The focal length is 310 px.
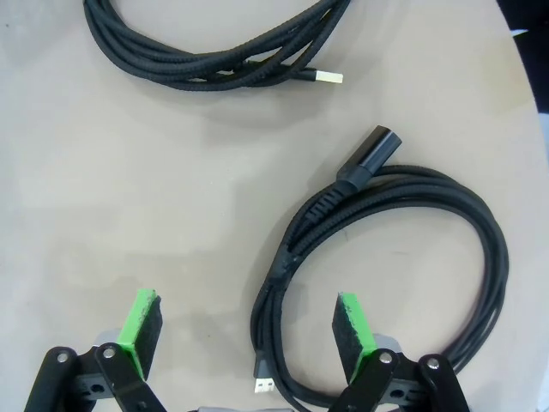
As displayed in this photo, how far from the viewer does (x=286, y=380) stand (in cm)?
16.4

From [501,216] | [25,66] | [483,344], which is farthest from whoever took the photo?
[483,344]

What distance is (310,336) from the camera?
0.175 m

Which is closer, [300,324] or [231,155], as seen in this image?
[231,155]

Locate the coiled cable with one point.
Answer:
[490,257]

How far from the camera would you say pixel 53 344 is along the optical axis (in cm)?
17.6

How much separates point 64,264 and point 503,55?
0.299 meters

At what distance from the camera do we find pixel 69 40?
0.126 metres

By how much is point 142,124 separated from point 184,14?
0.198 feet

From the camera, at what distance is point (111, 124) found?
14.1cm

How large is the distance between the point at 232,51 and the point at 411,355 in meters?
0.210

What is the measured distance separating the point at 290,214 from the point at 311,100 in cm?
5.7

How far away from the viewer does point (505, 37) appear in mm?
131

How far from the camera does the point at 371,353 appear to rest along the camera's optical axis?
90 mm

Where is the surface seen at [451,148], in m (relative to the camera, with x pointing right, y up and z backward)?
(0.097, 0.036, -0.149)

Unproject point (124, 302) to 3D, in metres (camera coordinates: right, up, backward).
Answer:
(-0.090, -0.053, -0.167)

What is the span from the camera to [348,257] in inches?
6.42

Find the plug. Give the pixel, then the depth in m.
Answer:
(370, 154), 0.131 m

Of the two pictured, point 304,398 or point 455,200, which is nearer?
point 455,200
